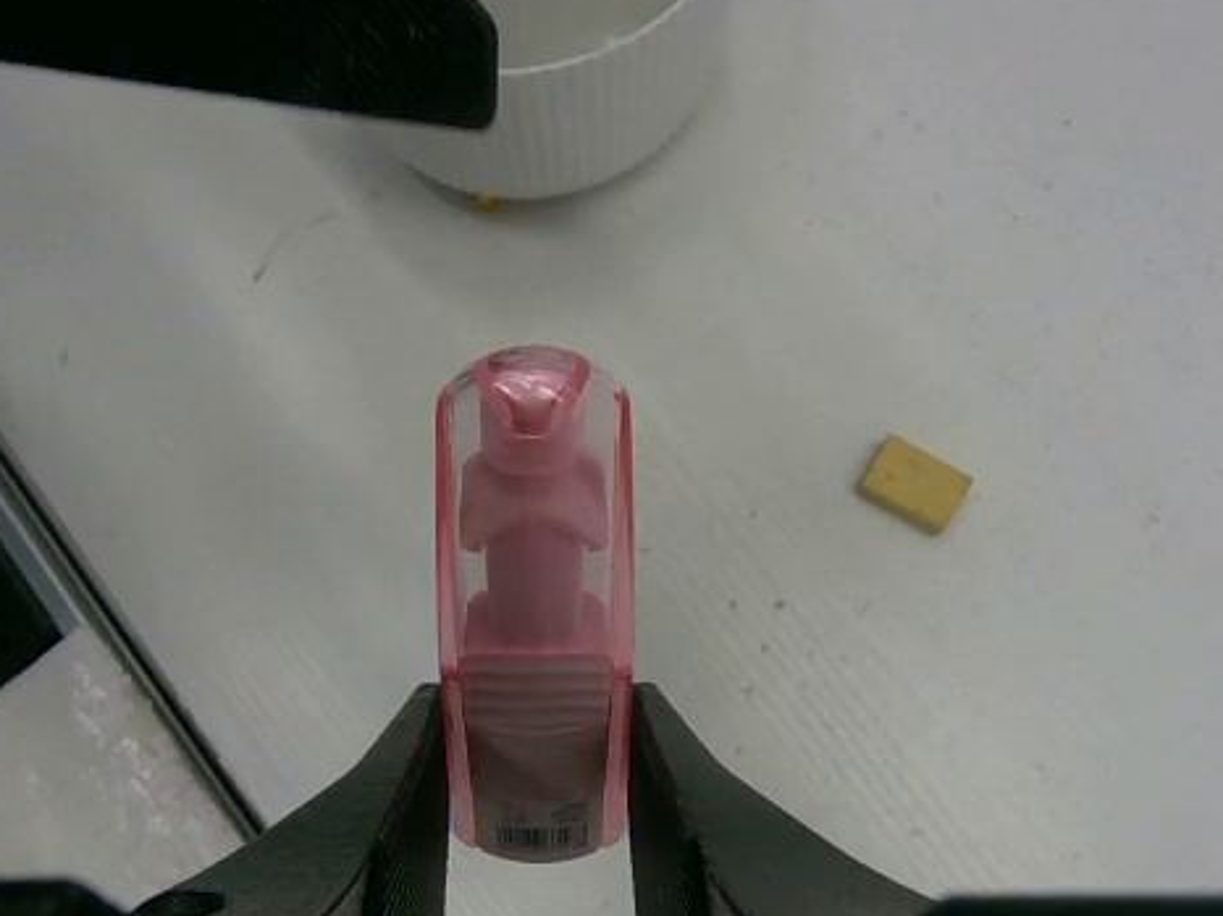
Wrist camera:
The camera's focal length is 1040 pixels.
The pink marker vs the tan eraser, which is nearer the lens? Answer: pink marker
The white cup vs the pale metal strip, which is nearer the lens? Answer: white cup
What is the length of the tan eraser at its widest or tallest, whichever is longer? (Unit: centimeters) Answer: 4
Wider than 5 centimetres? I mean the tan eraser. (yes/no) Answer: no
